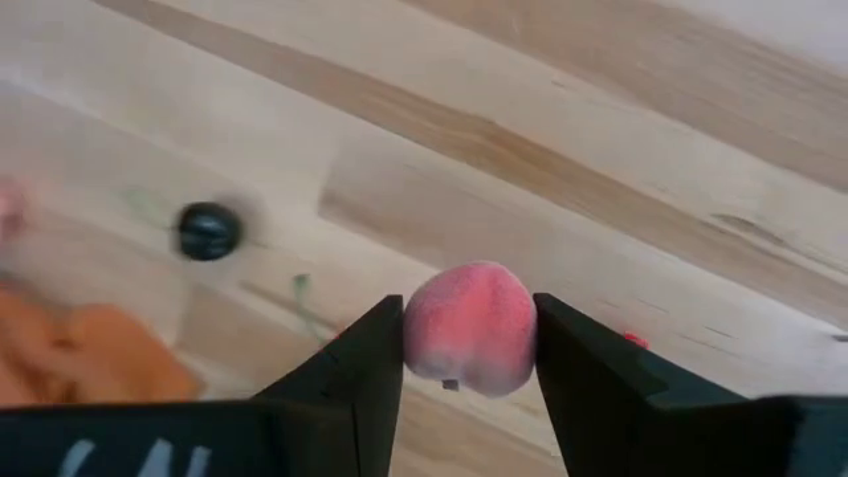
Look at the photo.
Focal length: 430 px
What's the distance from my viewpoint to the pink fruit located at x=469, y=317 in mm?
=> 93
